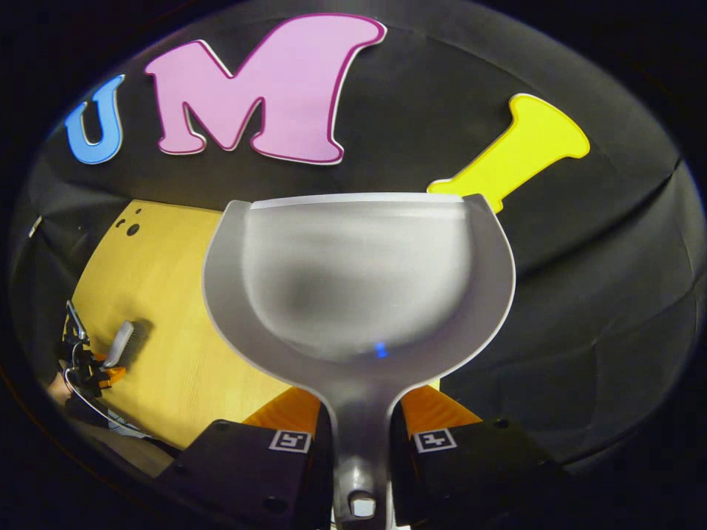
### From the camera, how far is the surface at (204, 214) in centimetres?
54.1

### From the camera, how far is the surface at (297, 307) in centimetres?
15.4

### From the camera, how far is the surface at (346, 333) in centimetres?
14.7

### From the camera, how far is the surface at (359, 297) in centimetres?
15.6

